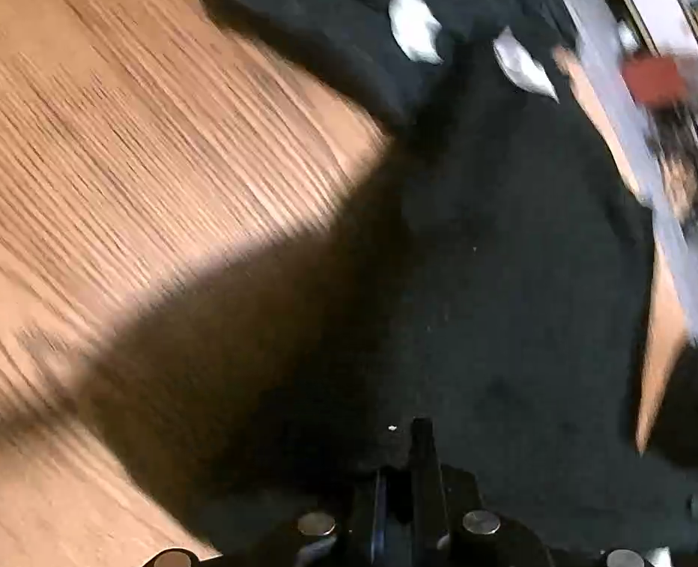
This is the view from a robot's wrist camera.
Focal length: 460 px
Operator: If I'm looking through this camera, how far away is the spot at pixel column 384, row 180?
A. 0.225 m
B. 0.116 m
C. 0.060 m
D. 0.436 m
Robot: A. 0.225 m
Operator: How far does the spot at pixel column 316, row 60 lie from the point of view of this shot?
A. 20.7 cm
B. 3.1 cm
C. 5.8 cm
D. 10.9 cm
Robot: A. 20.7 cm
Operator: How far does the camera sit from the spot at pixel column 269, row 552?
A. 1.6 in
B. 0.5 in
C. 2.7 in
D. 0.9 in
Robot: C. 2.7 in
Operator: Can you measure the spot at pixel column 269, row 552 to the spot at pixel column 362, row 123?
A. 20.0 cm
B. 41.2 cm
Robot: A. 20.0 cm
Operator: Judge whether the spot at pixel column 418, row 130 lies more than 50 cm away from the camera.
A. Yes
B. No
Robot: B. No
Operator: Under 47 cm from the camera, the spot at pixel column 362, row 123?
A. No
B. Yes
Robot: B. Yes
